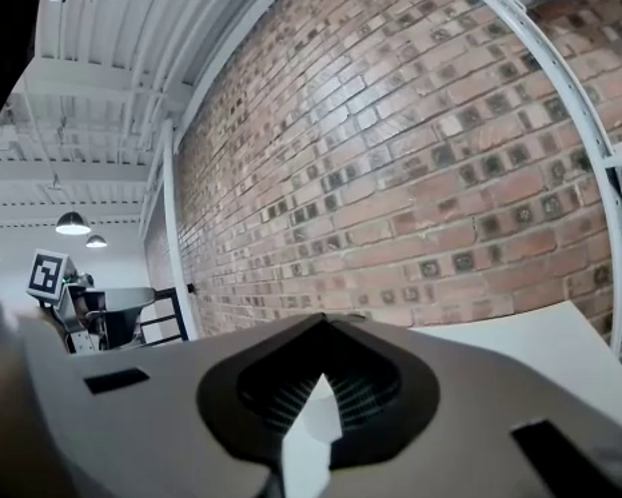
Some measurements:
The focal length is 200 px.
### For this photo, is the spot at pixel x=252, y=220 or the spot at pixel x=155, y=98 closer to the camera?
(A) the spot at pixel x=252, y=220
(B) the spot at pixel x=155, y=98
A

### In this picture, how far from the camera is the spot at pixel x=335, y=99?
(A) 244 mm
(B) 356 mm
(C) 520 mm
C

### Say the depth of the spot at pixel x=218, y=182.
(A) 1123 mm
(B) 533 mm
A

### Compared with the spot at pixel x=502, y=242, is the spot at pixel x=350, y=123 closer to the camera?
(A) No
(B) Yes
A

